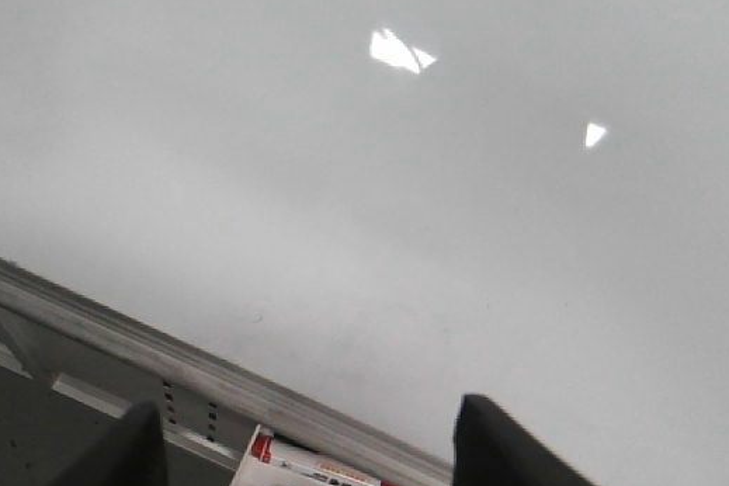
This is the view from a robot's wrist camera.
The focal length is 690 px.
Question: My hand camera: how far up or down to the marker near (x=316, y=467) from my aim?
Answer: Looks like 196mm down.

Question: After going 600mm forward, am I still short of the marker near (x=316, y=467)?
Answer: No.

